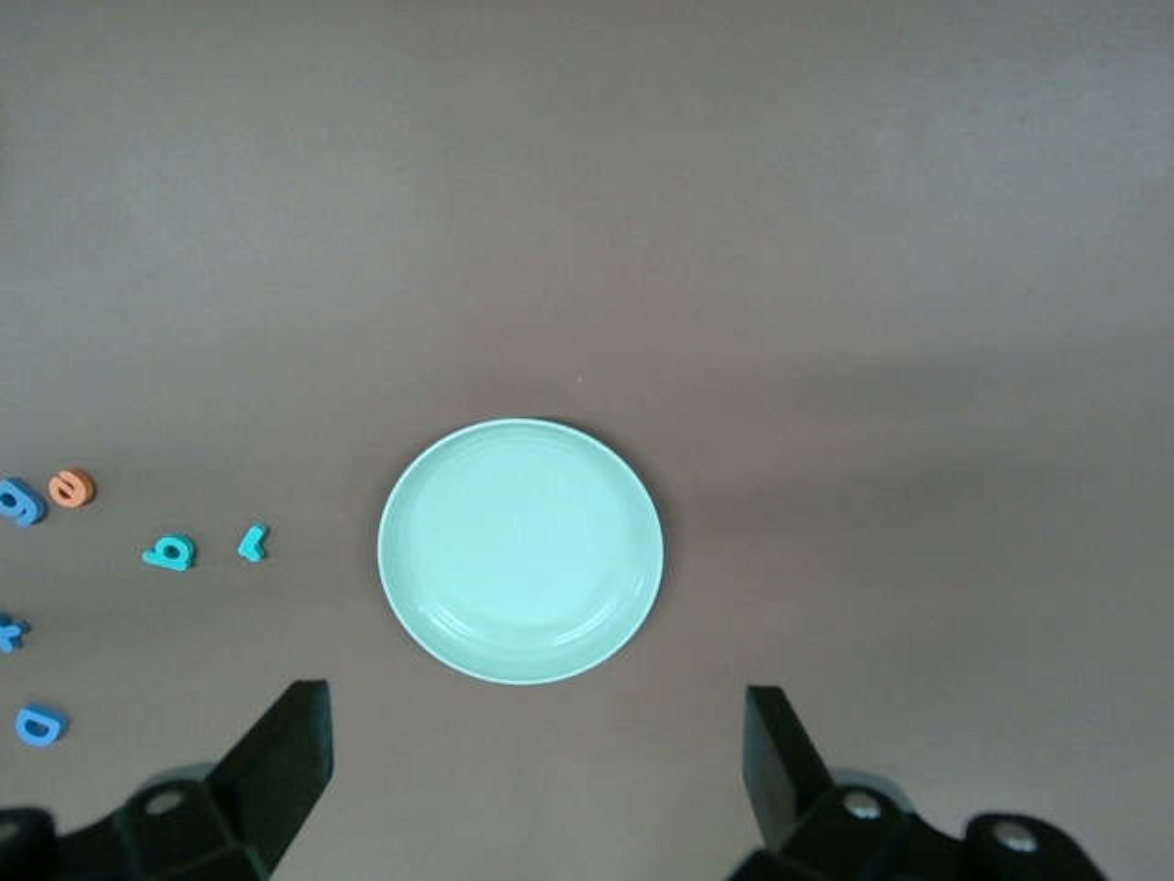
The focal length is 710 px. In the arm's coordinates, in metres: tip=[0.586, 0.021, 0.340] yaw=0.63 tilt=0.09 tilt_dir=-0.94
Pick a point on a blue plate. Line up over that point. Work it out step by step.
Blue plate: at (520, 531)
Going straight down, the gripper lands at: (570, 432)
Gap right in the image ~ -0.037 m
Gap up in the image ~ -0.077 m
Image right, in the arm's axes = (cos(yaw), sin(yaw)) = (cos(0.63), sin(0.63)) = (0.808, 0.589)
Image up, in the arm's axes = (-sin(yaw), cos(yaw)) = (-0.589, 0.808)
Move = gap right * image right + gap up * image up = -0.037 * (0.808, 0.589) + (-0.077) * (-0.589, 0.808) = (0.015, -0.084) m
New position = tip + move = (0.586, 0.021) + (0.015, -0.084) = (0.601, -0.063) m
Distance to move = sqrt(0.015**2 + (-0.084)**2) = 0.085 m
Lined up already (within 0.02 m)? 0.085 >= 0.02, so no
